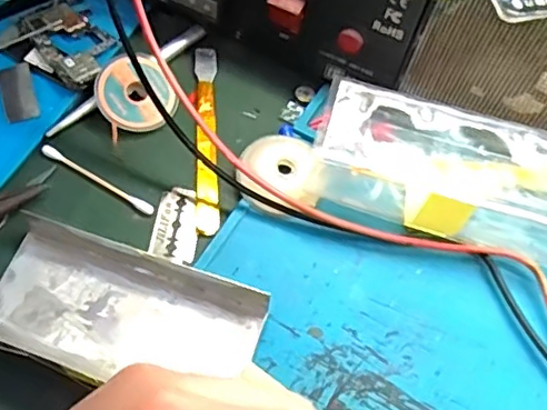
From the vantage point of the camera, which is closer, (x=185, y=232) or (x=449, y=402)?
(x=449, y=402)

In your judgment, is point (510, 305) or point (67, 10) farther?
point (67, 10)

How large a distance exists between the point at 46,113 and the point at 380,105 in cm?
17.6

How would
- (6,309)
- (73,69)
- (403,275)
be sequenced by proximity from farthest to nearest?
(73,69) > (403,275) > (6,309)

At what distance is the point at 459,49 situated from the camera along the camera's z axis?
314mm

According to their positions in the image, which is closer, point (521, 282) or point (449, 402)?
point (449, 402)

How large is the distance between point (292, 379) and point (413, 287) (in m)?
0.073

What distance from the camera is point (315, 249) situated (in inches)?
12.34

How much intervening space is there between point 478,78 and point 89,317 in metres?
0.217

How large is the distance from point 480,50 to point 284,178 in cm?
10.7

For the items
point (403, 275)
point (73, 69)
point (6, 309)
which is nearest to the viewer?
point (6, 309)

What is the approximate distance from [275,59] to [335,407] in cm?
19.8

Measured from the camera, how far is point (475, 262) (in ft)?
1.034

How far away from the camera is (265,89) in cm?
36.5

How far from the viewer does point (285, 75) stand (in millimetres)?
370

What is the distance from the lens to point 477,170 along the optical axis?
29.9 centimetres

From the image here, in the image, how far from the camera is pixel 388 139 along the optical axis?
11.90 inches

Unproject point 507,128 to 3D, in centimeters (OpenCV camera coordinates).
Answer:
(10.7, -3.6, 31.8)

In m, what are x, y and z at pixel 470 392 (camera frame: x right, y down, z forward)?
(0.081, 0.079, 0.285)

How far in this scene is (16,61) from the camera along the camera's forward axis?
1.134 ft

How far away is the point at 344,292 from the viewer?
0.304 meters

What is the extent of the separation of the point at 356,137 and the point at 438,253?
0.070 meters

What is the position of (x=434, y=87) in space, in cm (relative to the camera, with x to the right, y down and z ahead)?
(8.0, -6.0, 33.9)
